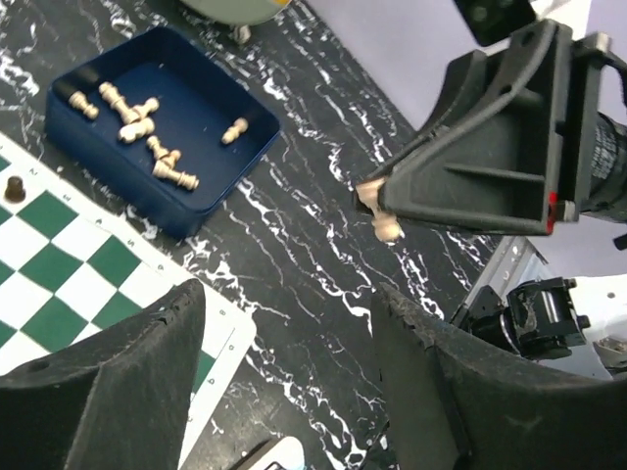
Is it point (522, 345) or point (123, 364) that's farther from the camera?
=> Point (522, 345).
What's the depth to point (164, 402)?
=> Approx. 10.1 centimeters.
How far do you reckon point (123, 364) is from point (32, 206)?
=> Approx. 36.1 centimeters.
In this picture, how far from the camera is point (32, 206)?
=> Approx. 36.3 centimeters.
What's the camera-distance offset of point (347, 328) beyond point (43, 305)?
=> Approx. 16.0 centimeters.
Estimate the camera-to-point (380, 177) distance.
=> Approx. 19.0 centimeters.
